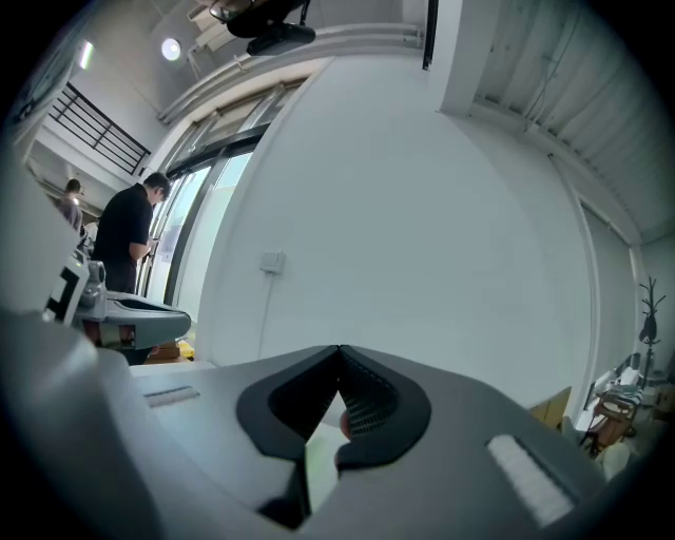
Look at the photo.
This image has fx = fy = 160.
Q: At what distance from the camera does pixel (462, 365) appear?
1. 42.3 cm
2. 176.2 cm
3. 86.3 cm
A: 1
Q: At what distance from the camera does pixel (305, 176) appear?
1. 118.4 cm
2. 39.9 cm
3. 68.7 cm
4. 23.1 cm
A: 3
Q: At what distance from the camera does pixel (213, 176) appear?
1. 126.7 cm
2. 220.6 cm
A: 1
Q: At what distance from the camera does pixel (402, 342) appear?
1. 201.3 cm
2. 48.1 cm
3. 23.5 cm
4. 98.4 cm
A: 2
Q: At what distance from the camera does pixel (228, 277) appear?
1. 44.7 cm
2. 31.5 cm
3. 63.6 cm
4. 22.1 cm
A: 3
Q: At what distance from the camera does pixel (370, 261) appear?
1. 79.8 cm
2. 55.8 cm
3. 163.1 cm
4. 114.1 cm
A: 2
